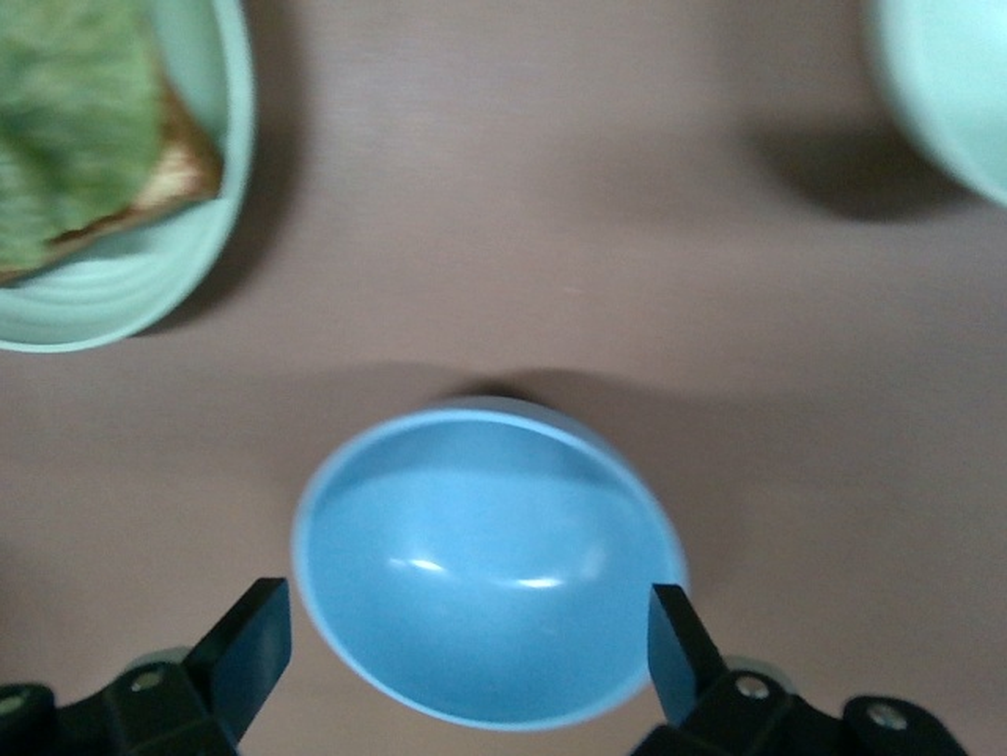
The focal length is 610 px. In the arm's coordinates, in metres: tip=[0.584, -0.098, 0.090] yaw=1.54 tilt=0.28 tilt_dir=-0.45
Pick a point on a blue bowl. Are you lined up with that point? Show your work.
Blue bowl: pixel (480, 544)
Spot straight below the gripper: (507, 467)
Offset right in the image ≈ -0.013 m
Offset up in the image ≈ -0.039 m
Image right, in the arm's axes = (cos(yaw), sin(yaw)) = (cos(1.54), sin(1.54)) = (0.031, 1.000)
Image up, in the arm's axes = (-sin(yaw), cos(yaw)) = (-1.000, 0.031)
Move = offset right · image right + offset up · image up = -0.013 · (0.031, 1.000) + (-0.039) · (-1.000, 0.031) = (0.039, -0.014) m
New position = tip + move = (0.584, -0.098) + (0.039, -0.014) = (0.623, -0.112) m
Distance to move = √(0.039² + (-0.014)²) = 0.041 m
Lined up (within 0.02 m)? 0.041 ≥ 0.02, so no
